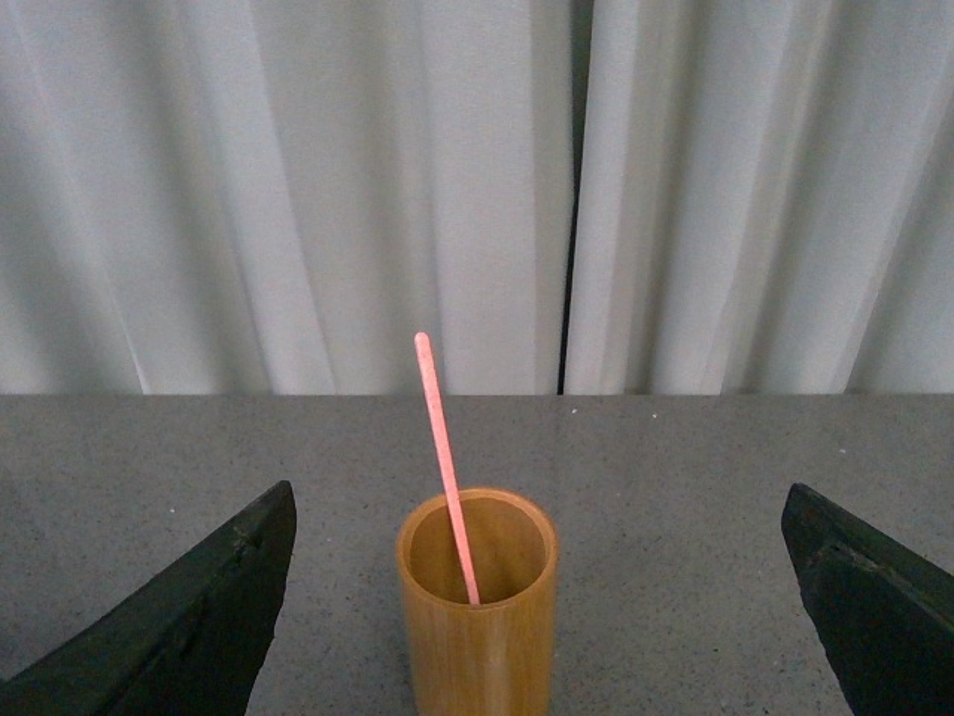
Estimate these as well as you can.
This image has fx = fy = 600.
[request] Could you tell me how far to the left or right the chopstick at (443,464) is from the fingers?
[reply] 27 millimetres left
[request] Report the horizontal and vertical correction that brings the gripper in line with the holder at (477,610).
[reply] 8 millimetres left; 151 millimetres down
[request] How far is it, along the gripper's heading, from the fingertips to the holder at (477,610)?
[reply] 93 millimetres
[request] Find the depth of the chopstick at (443,464).
[reply] 315 millimetres
